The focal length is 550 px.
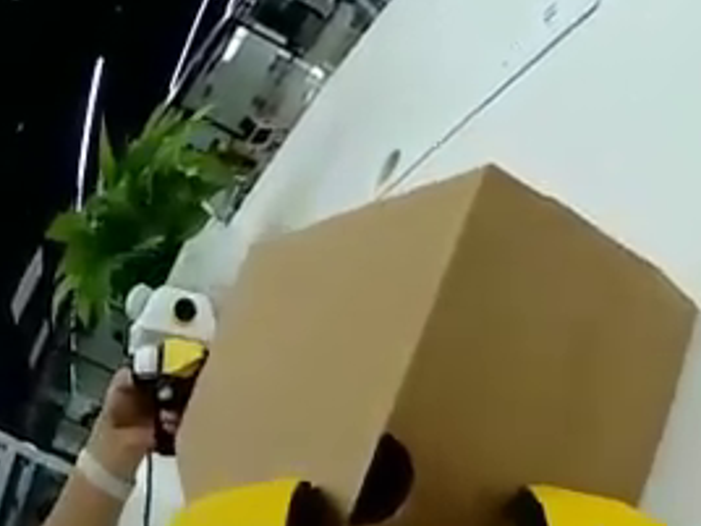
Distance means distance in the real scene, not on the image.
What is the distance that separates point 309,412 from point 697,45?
21.5 cm

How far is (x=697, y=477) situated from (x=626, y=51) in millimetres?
209

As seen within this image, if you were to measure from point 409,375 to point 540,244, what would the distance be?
0.146 ft

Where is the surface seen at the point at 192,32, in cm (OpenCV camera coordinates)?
(-164.0, -230.8, 506.9)

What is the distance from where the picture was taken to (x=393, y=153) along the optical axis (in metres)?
0.508

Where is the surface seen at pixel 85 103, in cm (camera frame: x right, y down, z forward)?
(-235.7, -136.6, 428.6)

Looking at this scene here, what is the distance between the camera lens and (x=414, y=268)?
12.9 centimetres

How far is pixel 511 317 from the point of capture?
12.0cm

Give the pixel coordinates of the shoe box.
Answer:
(445,417)

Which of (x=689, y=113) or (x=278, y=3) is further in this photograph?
(x=278, y=3)

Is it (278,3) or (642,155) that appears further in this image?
(278,3)

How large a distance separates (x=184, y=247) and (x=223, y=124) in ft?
15.164

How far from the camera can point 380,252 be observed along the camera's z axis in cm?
15.1

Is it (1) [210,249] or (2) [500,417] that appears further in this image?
(1) [210,249]

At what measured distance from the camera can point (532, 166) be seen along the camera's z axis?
28.0 centimetres

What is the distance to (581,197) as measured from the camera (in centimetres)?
23.1

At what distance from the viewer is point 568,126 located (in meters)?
0.262

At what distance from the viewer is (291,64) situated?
16.499 ft
